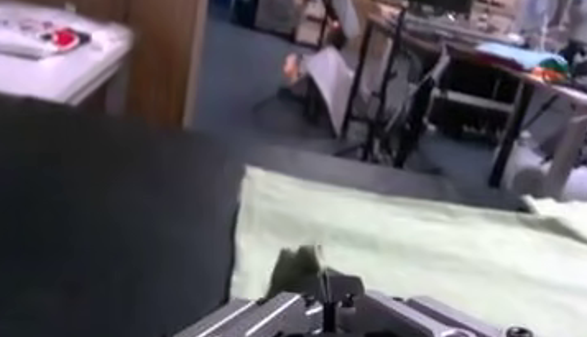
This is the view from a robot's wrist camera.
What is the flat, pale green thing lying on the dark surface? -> A piece of cloth
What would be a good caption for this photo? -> A robot gripper reaches over a dark table with a pale cloth on it in a cluttered room.
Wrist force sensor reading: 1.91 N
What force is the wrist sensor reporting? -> The wrist sensor is reporting a force of 1.91 N.
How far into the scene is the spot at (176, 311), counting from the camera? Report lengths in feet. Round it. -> 1
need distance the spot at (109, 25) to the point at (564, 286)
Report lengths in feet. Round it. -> 3
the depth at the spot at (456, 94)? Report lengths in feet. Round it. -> 13
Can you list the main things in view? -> A gripper, a pale green cloth, a dark tabletop, a white table, a wooden panel, and a cluttered desk in the background are in view.
